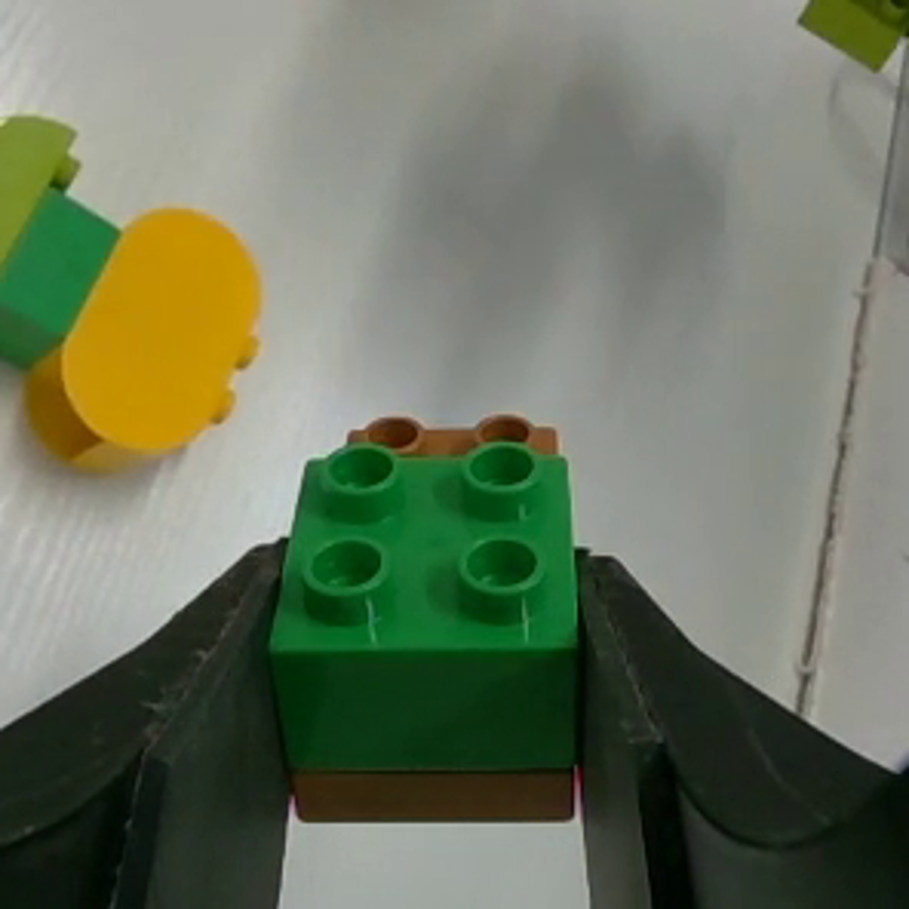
1. Tapping the green square brick at 422,646 on its left side as the camera sees it: will that move the green square brick at 422,646 away from the small green brick at 53,268?
a. no
b. yes
b
2. Suppose scene points in front of the lens get negative z values. Which object's z is the minimum of the two, the green square brick at 422,646 or the small green brick at 53,268?
a. the green square brick
b. the small green brick
b
3. After mirroring the image left-to-right, would the small green brick at 53,268 sit to the right or left of the green square brick at 422,646?
a. left
b. right
b
